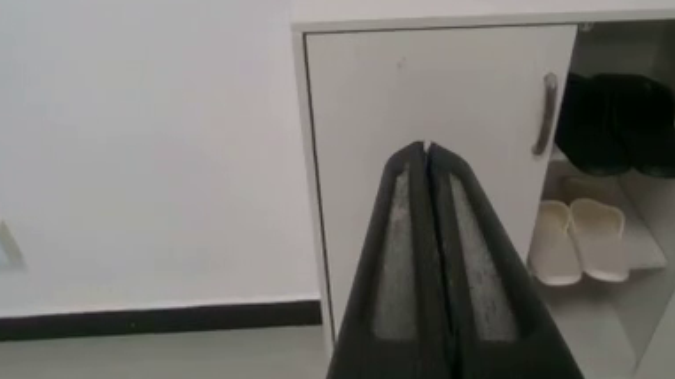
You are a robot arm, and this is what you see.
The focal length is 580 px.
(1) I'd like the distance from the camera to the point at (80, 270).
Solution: That's 100.9 centimetres.
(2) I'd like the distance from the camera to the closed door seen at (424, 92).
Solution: That's 49.1 centimetres.
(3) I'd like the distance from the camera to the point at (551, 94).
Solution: That's 49.1 centimetres.
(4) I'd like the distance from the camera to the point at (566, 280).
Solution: That's 72.4 centimetres.
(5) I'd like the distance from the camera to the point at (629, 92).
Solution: That's 67.1 centimetres.
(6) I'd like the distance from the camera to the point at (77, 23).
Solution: That's 73.3 centimetres.
